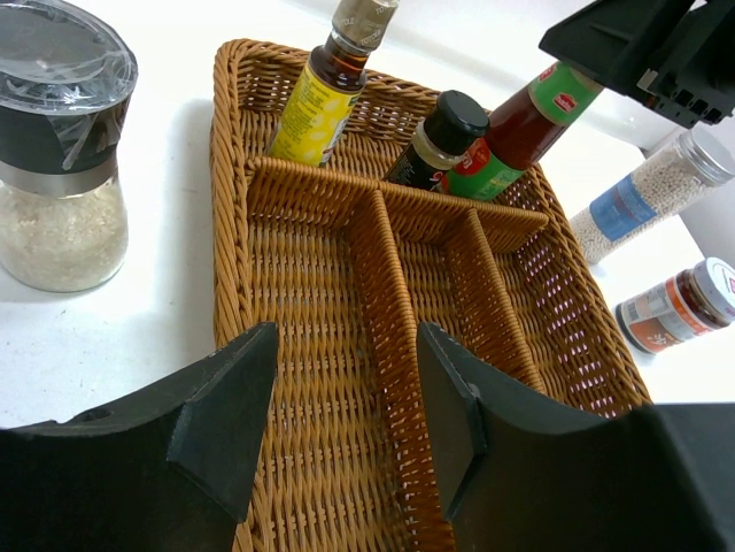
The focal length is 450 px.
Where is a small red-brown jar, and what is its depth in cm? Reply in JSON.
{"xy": [678, 308], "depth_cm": 41.0}
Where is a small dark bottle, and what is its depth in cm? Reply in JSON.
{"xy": [440, 140], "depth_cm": 30.4}
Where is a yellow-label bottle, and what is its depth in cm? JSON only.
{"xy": [312, 101], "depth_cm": 26.7}
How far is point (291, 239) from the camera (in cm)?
31.9
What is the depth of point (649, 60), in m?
0.24
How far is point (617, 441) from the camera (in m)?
0.04
